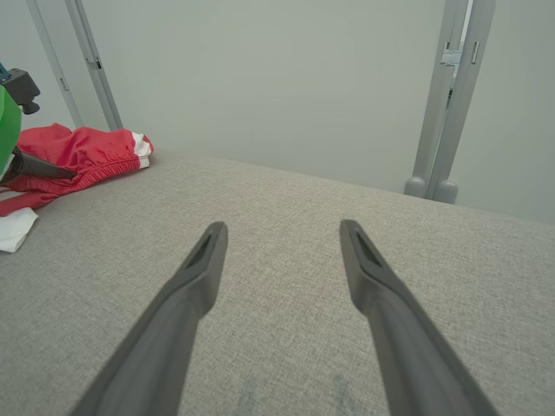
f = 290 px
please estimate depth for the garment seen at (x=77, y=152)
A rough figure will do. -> 35cm
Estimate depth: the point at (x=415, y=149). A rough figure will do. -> 57cm
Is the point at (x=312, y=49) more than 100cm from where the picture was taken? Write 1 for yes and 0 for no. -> 0
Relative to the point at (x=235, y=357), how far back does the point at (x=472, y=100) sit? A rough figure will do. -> 33cm
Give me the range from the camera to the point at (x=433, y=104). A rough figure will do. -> 52cm
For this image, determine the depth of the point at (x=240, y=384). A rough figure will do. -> 15cm
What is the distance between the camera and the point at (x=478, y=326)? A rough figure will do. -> 17cm
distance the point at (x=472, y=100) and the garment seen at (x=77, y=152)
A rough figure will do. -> 62cm
